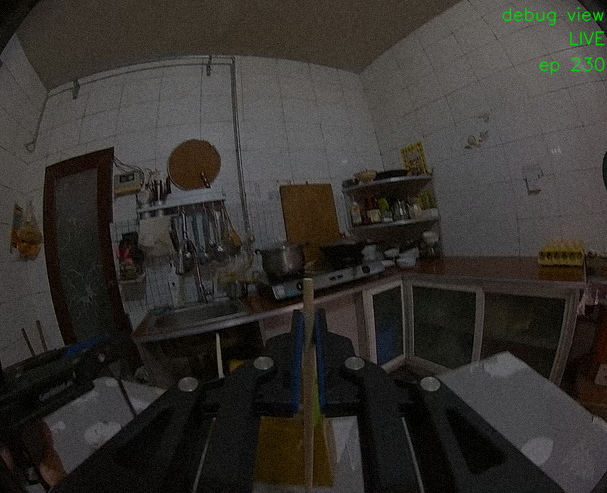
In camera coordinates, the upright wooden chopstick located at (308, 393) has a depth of 0.11m.
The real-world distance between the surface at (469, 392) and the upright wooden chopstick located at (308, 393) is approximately 0.40m.
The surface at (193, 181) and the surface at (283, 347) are 1.63m apart.
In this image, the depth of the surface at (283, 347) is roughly 0.09m.
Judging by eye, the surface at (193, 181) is 1.47m from the camera.
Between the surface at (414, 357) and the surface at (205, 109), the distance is 2.30m.
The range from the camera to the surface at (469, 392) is 0.30m.
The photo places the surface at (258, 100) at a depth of 1.69m.
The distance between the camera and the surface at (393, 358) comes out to 1.42m.
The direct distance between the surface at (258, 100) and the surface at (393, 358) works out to 2.16m.
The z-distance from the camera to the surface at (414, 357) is 1.40m.
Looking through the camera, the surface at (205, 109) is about 1.51m away.
